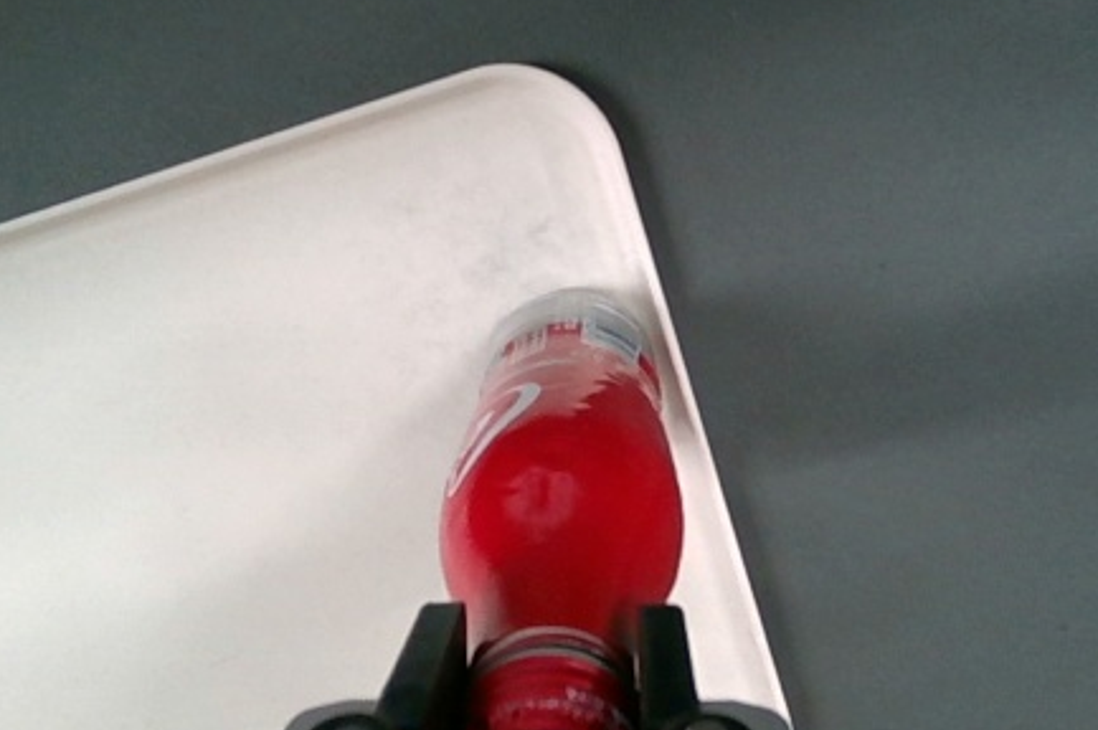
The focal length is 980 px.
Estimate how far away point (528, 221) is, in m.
0.297
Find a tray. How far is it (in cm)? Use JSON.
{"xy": [107, 452], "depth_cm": 31.8}
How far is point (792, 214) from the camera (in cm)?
29.4
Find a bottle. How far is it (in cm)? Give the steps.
Position in the image: (559, 503)
Edge pixels: (447, 584), (673, 584)
Size in pixels = 673 - 447 = 226 px
True size ~ 4.2 cm
Distance from the camera = focal length * true size / size in pixels = 980 * 4.2 / 226 = 18.2 cm
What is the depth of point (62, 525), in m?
0.324
